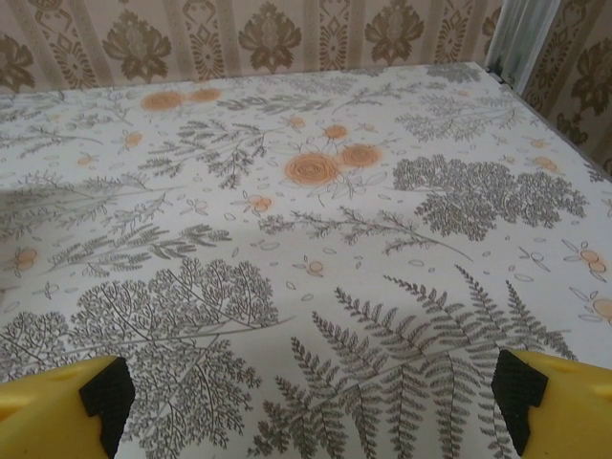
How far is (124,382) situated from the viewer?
0.091m

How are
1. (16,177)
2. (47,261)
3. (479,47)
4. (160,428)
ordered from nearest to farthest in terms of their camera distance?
(160,428)
(47,261)
(16,177)
(479,47)

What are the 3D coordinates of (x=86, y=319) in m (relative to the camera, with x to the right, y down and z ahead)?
(-0.116, 0.047, 0.193)

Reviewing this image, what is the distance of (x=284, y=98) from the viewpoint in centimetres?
36.0

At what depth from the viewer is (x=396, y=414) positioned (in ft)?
0.526

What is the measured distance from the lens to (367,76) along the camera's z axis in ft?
1.292

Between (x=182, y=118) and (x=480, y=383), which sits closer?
(x=480, y=383)

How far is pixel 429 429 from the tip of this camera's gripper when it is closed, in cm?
9.4

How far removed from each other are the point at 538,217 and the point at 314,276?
15.6 centimetres

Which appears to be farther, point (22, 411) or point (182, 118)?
point (182, 118)

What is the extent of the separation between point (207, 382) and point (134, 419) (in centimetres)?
3.3

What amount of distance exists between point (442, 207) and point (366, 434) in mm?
155

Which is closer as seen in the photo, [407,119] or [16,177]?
[16,177]

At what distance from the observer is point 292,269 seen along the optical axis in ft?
0.710

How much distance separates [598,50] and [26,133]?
52.5 centimetres

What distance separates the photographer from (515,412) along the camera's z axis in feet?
0.281

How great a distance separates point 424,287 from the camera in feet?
0.678

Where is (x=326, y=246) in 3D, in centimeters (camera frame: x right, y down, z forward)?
(1.1, 1.0, 22.8)

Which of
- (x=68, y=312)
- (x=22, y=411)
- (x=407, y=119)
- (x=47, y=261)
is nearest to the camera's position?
(x=22, y=411)

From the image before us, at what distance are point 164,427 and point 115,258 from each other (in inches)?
4.26

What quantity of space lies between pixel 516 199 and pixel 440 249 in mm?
78

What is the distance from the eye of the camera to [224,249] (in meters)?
0.227

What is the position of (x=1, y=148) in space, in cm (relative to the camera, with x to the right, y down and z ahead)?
(-25.4, -6.7, 30.5)

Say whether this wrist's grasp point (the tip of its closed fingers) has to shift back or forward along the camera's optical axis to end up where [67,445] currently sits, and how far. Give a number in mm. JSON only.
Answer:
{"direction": "back", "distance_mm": 23}

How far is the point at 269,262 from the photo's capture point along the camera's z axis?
0.721 feet

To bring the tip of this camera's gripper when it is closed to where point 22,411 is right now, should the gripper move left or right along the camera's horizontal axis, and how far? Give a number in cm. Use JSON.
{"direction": "left", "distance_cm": 5.2}

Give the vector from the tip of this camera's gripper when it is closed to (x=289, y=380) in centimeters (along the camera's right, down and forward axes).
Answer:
(-1.0, 3.4, 7.8)
